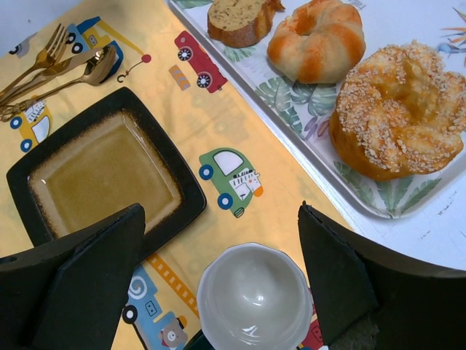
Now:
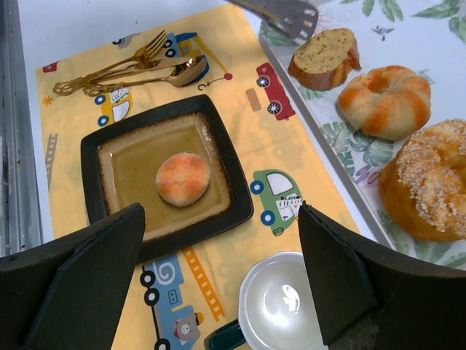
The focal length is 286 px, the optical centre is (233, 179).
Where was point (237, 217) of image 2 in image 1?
[191, 211]
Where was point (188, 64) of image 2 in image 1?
[98, 58]
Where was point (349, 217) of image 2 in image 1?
[308, 177]
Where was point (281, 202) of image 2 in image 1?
[235, 181]
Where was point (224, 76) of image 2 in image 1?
[142, 60]
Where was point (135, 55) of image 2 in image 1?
[37, 61]
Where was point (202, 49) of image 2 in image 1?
[110, 35]
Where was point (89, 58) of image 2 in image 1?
out of view
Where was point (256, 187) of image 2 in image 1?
[206, 172]
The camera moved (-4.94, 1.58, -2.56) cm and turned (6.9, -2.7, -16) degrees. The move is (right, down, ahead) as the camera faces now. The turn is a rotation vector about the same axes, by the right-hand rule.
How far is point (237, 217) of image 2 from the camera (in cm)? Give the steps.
In image 1: (191, 211)
Lens distortion: small
Without the rotation = (191, 211) rotated by (-6.9, 2.7, 16) degrees = (192, 235)
Parallax in x = 192 - 237 = -45 px
Pixels from centre = 192 - 233 = -41 px
Depth = (focal length * move right - pixels from centre * move ahead) / parallax = (286 * (-4.94) - (-41) * (-2.56)) / (-45) = (-1412.84 - 104.96) / (-45) = -1517.8 / (-45) = 33.7 cm
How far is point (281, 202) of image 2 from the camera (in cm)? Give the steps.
In image 1: (235, 181)
Lens distortion: small
Without the rotation = (235, 181) rotated by (-6.9, 2.7, 16) degrees = (243, 218)
Parallax in x = 243 - 281 = -38 px
Pixels from centre = 243 - 233 = 10 px
Depth = (focal length * move right - pixels from centre * move ahead) / parallax = (286 * (-4.94) - 10 * (-2.56)) / (-38) = (-1412.84 - (-25.6)) / (-38) = -1387.24 / (-38) = 36.5 cm
